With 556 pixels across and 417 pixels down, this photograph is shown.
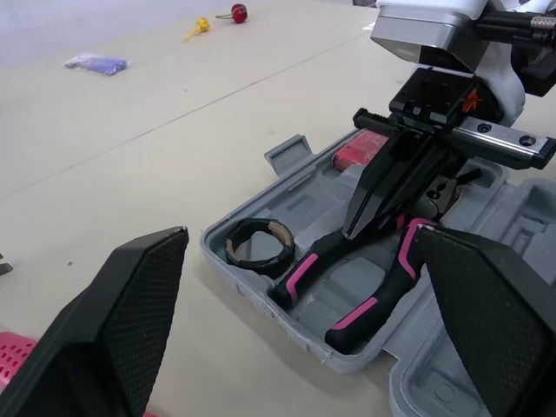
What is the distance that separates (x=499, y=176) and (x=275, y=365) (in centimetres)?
20.4

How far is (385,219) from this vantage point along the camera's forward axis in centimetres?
19.3

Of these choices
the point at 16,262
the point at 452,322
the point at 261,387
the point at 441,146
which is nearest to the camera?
the point at 452,322

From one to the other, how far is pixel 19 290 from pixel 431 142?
252 millimetres

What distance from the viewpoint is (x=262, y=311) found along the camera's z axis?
17.7 cm

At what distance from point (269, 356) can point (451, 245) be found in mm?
111

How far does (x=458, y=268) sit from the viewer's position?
0.080m

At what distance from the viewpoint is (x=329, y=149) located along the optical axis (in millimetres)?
269

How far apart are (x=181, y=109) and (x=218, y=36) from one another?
29.7cm

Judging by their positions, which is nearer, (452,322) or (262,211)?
(452,322)

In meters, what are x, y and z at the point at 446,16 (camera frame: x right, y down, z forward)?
(0.068, -0.077, 0.135)

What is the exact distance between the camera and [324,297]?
0.596 ft

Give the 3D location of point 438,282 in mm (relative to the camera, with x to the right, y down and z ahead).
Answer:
(43, 20, 90)

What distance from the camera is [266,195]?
0.770 feet

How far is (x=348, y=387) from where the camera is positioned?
149mm

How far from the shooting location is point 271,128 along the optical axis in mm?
333

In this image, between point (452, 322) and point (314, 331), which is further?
point (314, 331)

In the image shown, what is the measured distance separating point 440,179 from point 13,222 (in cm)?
30.3

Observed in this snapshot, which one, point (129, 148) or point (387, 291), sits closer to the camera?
point (387, 291)

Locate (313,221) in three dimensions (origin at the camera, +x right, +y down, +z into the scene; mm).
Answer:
(24, 8, 224)

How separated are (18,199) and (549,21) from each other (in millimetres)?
346

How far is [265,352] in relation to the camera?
0.164 metres

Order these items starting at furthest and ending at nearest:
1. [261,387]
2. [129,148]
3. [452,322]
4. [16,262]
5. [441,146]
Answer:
1. [129,148]
2. [16,262]
3. [441,146]
4. [261,387]
5. [452,322]
